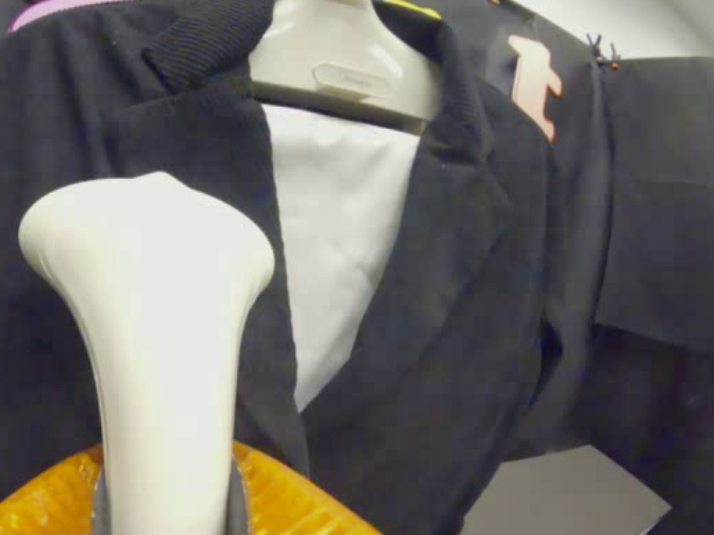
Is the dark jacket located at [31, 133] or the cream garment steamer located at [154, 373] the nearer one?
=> cream garment steamer
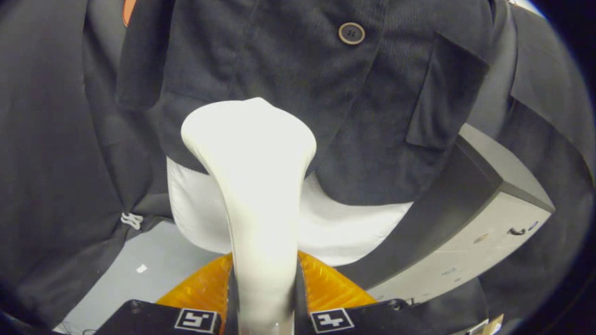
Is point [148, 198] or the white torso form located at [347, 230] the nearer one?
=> white torso form located at [347, 230]
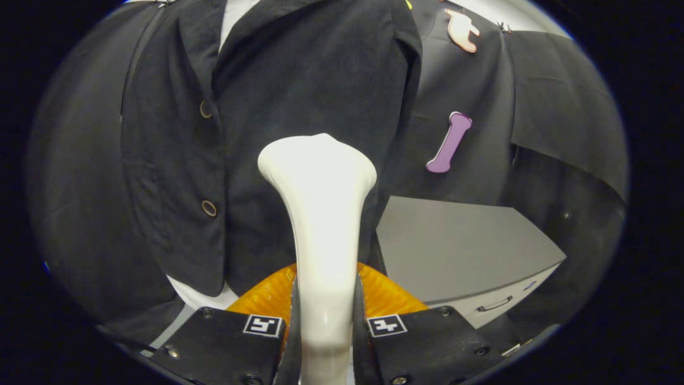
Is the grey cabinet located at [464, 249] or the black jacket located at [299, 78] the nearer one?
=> black jacket
